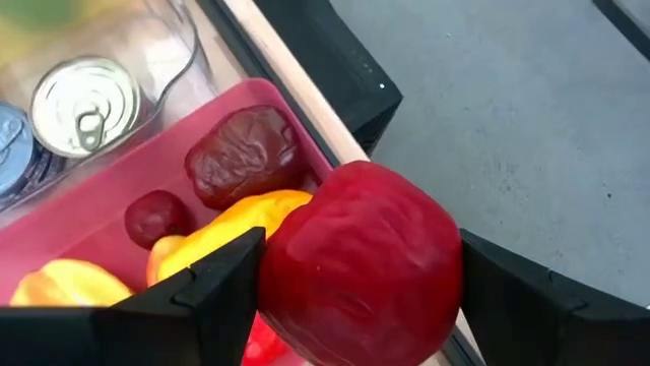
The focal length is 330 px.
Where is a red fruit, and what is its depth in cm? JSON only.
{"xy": [158, 218], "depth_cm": 25.1}
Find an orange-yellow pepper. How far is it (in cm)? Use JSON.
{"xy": [262, 209], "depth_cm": 21.3}
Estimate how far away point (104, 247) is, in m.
0.281
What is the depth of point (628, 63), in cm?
126.9
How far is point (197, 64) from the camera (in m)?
0.316
